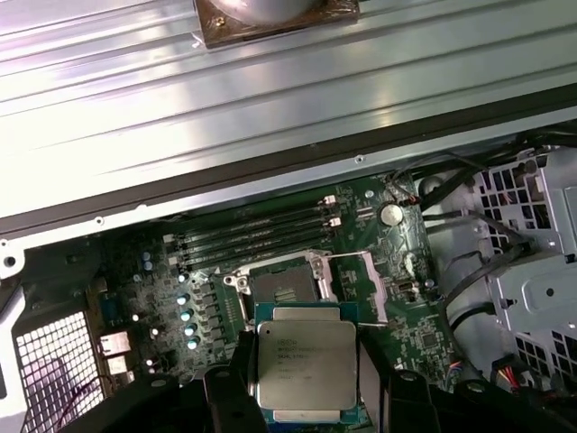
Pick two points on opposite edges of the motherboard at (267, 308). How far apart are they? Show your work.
True span ≈ 28.1 cm
Edges: (136, 335), (434, 275)
Span in the image = sqrt((434 - 136)^2 + (335 - 275)^2) = 304 px
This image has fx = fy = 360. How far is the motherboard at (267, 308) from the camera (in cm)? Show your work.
Depth = focal length * true span / span in the image = 360 * 28.1 / 304 = 33.3 cm
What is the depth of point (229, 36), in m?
0.352
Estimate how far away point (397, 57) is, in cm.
36.2
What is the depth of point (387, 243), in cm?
33.5
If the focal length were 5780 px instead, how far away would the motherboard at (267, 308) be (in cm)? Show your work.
Depth = focal length * true span / span in the image = 5780 * 28.1 / 304 = 534.3 cm
